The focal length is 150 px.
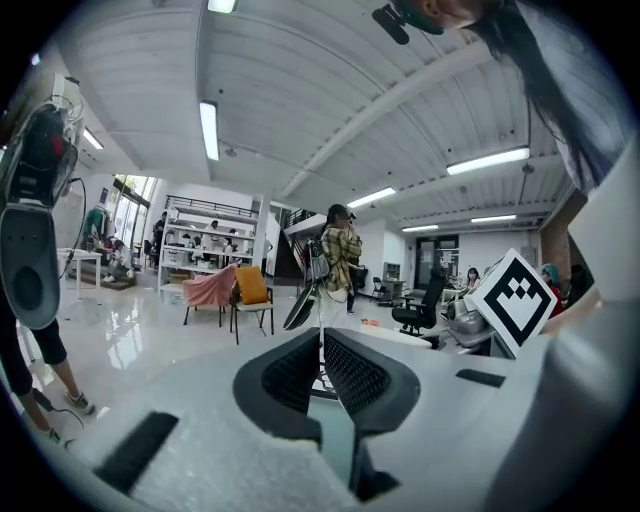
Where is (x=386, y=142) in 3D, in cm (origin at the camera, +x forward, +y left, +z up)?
(184.2, -98.1, 167.1)

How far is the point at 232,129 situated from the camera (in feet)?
5.634

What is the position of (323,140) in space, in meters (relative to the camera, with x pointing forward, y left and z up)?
(1.999, -0.045, 1.753)

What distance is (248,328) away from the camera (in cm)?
185.6

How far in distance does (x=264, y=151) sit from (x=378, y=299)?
15.974 ft

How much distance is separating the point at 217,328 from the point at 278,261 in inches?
174.78

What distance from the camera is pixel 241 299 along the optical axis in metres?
1.671

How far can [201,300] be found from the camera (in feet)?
5.378

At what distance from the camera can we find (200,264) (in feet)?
8.842

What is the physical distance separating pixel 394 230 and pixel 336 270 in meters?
4.698

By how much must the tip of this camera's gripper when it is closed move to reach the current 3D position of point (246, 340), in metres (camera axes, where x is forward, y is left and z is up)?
(1.437, 0.887, -0.971)

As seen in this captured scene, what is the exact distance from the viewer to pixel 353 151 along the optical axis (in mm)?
2174

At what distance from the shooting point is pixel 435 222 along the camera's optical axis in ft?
13.437

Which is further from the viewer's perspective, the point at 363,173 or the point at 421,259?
the point at 421,259

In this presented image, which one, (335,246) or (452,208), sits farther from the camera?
(452,208)

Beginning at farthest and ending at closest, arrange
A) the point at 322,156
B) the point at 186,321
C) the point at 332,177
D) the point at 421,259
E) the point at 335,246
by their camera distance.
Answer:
the point at 421,259 → the point at 332,177 → the point at 322,156 → the point at 186,321 → the point at 335,246

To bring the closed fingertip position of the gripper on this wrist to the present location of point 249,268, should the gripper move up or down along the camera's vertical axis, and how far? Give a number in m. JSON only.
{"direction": "down", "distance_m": 0.130}

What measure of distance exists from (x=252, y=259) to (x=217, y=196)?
19.268 feet

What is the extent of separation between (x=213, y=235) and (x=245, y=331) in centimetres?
218.9

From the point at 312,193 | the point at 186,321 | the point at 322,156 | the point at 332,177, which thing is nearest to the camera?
the point at 186,321

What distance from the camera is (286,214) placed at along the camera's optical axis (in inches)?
249.71

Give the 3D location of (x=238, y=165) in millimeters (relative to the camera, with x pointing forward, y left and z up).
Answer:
(2677, 1722, 1871)

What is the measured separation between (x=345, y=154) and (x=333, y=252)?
6.463ft

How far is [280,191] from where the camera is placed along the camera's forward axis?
12.583 ft

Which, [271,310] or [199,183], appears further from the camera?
[199,183]

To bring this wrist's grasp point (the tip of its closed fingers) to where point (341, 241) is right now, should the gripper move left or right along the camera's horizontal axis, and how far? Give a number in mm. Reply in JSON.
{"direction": "right", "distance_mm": 177}

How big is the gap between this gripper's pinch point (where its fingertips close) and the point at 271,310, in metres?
1.934
